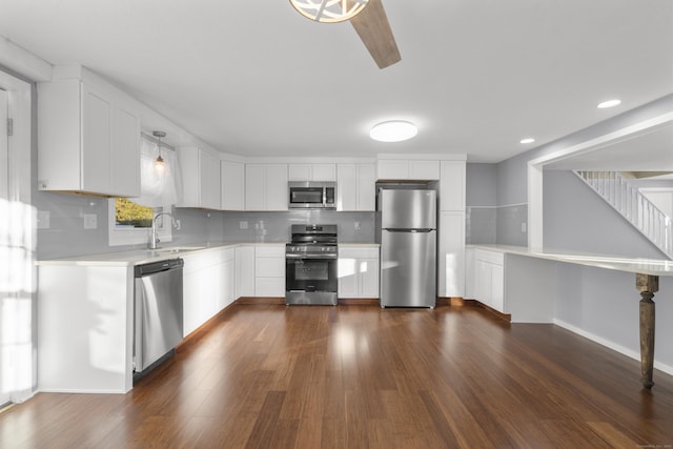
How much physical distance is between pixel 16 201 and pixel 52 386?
1.29 meters

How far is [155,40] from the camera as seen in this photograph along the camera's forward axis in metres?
1.86

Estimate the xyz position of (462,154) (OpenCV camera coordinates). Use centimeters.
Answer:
(185, -104, 462)

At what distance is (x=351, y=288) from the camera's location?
184 inches

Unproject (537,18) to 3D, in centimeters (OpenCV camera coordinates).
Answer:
(106, -108, 165)

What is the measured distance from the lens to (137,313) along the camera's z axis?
2.31 metres

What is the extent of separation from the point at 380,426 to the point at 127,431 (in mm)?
1435

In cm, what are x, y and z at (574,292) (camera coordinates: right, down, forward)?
(278, 80, 366)

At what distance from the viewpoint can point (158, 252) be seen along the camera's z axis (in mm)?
2943

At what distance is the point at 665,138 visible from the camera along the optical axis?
3.31 m

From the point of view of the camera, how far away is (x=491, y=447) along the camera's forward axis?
1.65 m

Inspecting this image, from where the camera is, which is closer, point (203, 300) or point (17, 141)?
point (17, 141)

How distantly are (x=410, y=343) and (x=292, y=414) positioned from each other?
1.57 metres

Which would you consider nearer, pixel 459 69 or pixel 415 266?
pixel 459 69

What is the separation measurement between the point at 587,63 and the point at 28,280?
3982 mm

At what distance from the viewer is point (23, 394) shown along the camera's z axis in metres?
2.06

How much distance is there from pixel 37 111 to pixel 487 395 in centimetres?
371

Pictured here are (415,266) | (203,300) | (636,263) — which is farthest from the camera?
(415,266)

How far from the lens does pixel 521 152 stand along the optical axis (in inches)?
177

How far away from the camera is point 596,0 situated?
152 centimetres

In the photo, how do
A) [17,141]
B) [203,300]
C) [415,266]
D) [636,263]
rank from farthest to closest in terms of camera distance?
[415,266] > [203,300] > [636,263] > [17,141]

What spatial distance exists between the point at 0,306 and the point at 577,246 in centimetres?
584

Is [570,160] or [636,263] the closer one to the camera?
[636,263]
